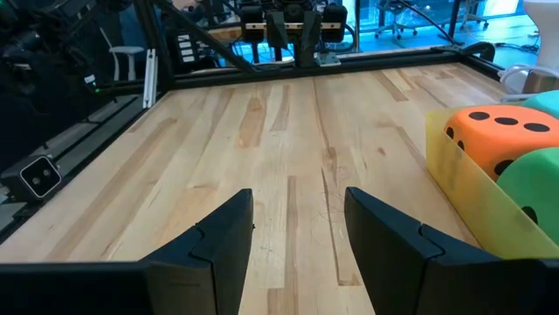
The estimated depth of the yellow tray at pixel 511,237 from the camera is 200 mm.
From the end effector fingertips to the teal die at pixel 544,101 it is 297 mm.
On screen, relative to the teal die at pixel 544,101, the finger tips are lower.
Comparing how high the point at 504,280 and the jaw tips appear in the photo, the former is lower.
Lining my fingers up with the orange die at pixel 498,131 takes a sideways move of 174 mm right.
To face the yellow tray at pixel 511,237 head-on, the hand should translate 155 mm right and 68 mm down.
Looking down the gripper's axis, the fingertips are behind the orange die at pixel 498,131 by 134 mm.
